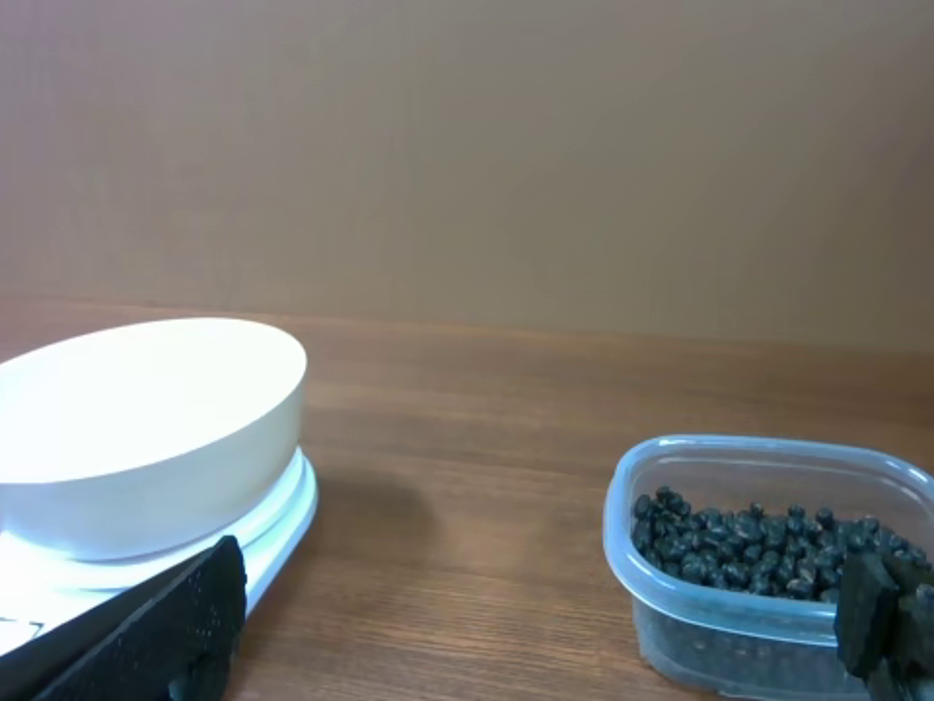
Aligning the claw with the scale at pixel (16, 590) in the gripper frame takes 10.1 inches to the left and 6.2 inches down.
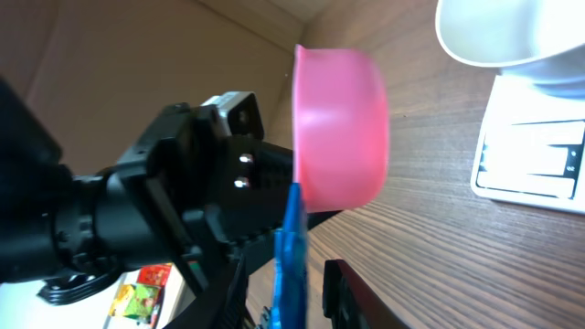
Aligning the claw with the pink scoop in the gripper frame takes 0.7 inches to the right and 1.8 inches up.
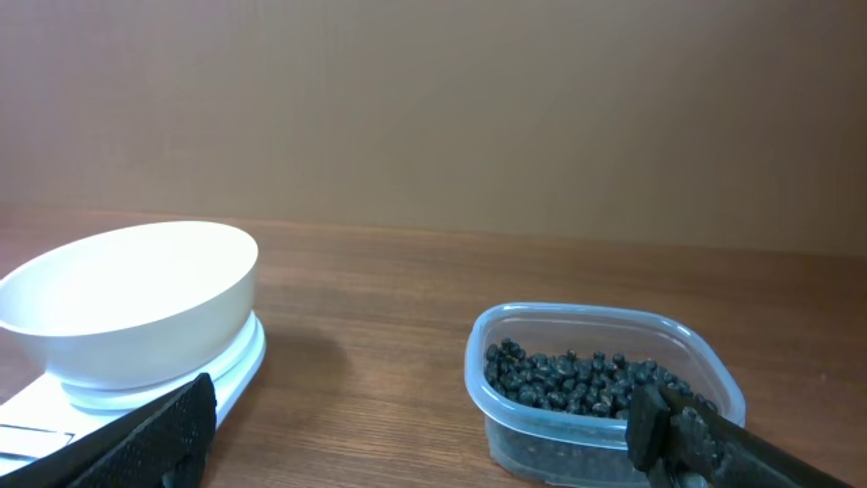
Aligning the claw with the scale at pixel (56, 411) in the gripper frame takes 10.1 inches to the left and 6.2 inches down.
